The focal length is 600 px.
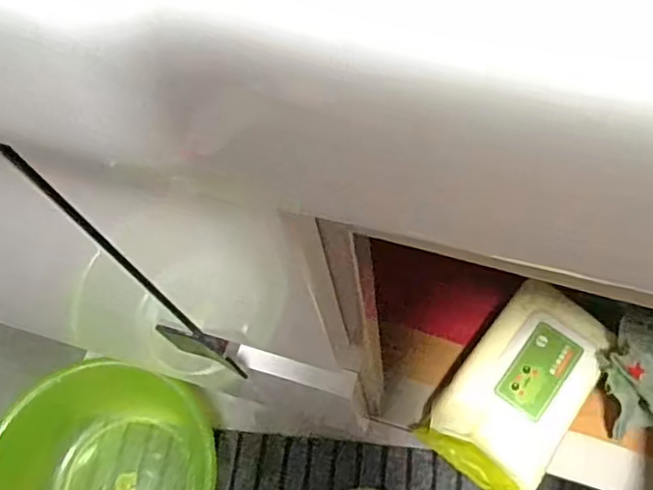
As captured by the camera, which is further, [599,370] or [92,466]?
[92,466]

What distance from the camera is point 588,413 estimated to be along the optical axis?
518 mm

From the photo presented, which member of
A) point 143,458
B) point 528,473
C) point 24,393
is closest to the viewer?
point 528,473

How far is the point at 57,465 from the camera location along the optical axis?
79.0 cm

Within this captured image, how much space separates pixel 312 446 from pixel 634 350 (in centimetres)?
47.2

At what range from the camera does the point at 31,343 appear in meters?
0.737

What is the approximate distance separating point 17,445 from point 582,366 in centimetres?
65.6

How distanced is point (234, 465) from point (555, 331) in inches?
19.25

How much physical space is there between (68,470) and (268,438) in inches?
10.03

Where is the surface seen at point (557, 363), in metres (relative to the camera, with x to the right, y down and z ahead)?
(0.186, 0.095, 0.473)

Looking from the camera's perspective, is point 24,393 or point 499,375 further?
point 24,393

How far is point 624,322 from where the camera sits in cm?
44.1

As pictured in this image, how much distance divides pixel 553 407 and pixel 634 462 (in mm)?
97

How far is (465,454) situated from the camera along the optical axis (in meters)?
0.477

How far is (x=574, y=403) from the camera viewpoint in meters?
0.472

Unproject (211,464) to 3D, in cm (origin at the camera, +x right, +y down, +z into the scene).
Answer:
(-13.2, 25.4, 71.2)

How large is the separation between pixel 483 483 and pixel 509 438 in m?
0.047

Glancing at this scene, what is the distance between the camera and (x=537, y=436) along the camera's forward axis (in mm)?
464

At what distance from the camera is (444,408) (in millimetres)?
477

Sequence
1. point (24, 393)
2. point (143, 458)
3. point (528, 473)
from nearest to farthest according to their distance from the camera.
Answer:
point (528, 473) < point (24, 393) < point (143, 458)

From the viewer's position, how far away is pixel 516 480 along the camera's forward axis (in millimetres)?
458

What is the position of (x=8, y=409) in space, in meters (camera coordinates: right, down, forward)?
(-0.372, 0.192, 0.733)
